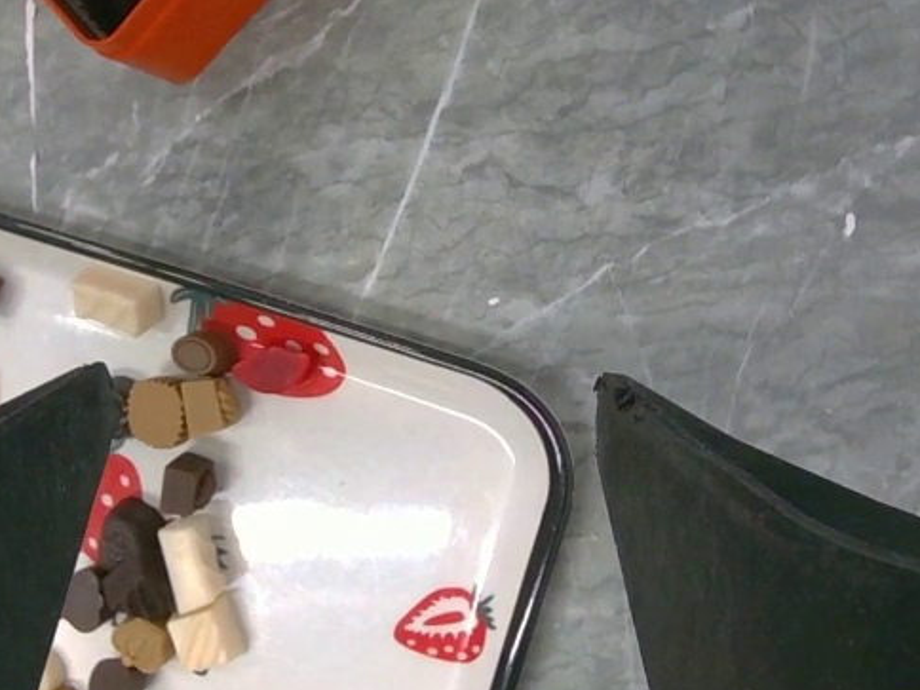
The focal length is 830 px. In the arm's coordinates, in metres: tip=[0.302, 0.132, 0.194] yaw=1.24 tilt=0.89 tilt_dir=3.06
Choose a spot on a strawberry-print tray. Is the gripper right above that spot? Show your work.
Strawberry-print tray: at (388, 506)
Going straight down, the gripper lands at: (499, 325)
Gap right in the image ≈ -0.044 m
Gap up in the image ≈ -0.074 m
Image right, in the arm's axes = (cos(yaw), sin(yaw)) = (cos(1.24), sin(1.24)) = (0.325, 0.946)
Image up, in the arm's axes = (-sin(yaw), cos(yaw)) = (-0.946, 0.325)
Move = gap right · image right + gap up · image up = -0.044 · (0.325, 0.946) + (-0.074) · (-0.946, 0.325) = (0.056, -0.066) m
New position = tip + move = (0.302, 0.132) + (0.056, -0.066) = (0.358, 0.066) m
Distance to move = √(0.056² + (-0.066)²) = 0.087 m
Lined up (within 0.02 m)? 0.087 ≥ 0.02, so no
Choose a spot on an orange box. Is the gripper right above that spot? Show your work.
Orange box: at (164, 31)
Going straight down, the gripper lands at: (499, 325)
Gap right in the image ≈ -0.120 m
Gap up in the image ≈ 0.111 m
Image right, in the arm's axes = (cos(yaw), sin(yaw)) = (cos(1.24), sin(1.24)) = (0.325, 0.946)
Image up, in the arm's axes = (-sin(yaw), cos(yaw)) = (-0.946, 0.325)
Move = gap right · image right + gap up · image up = -0.120 · (0.325, 0.946) + 0.111 · (-0.946, 0.325) = (-0.144, -0.077) m
New position = tip + move = (0.302, 0.132) + (-0.144, -0.077) = (0.158, 0.055) m
Distance to move = √((-0.144)² + (-0.077)²) = 0.163 m
Lined up (within 0.02 m)? 0.163 ≥ 0.02, so no
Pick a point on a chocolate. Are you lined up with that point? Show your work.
Chocolate: at (192, 472)
Going straight down, the gripper lands at: (499, 325)
Gap right in the image ≈ -0.123 m
Gap up in the image ≈ -0.062 m
Image right, in the arm's axes = (cos(yaw), sin(yaw)) = (cos(1.24), sin(1.24)) = (0.325, 0.946)
Image up, in the arm's axes = (-sin(yaw), cos(yaw)) = (-0.946, 0.325)
Move = gap right · image right + gap up · image up = -0.123 · (0.325, 0.946) + (-0.062) · (-0.946, 0.325) = (0.019, -0.137) m
New position = tip + move = (0.302, 0.132) + (0.019, -0.137) = (0.321, -0.005) m
Distance to move = √(0.019² + (-0.137)²) = 0.138 m
Lined up (within 0.02 m)? 0.138 ≥ 0.02, so no
